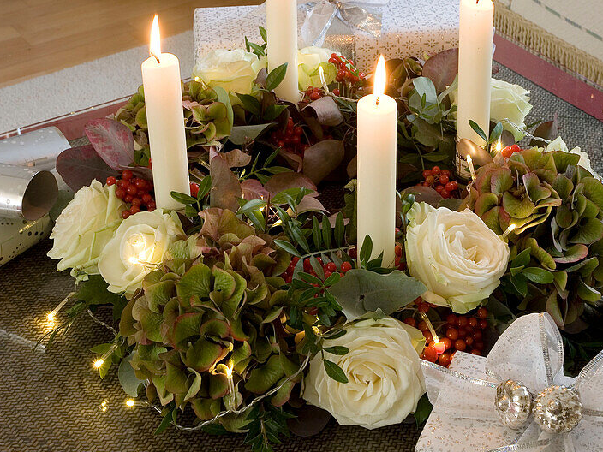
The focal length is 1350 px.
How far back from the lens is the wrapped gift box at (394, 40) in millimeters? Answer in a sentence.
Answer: Seen from the camera, the wrapped gift box at (394, 40) lies at a depth of 1434 millimeters.
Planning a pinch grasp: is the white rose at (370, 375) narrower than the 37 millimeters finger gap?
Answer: no
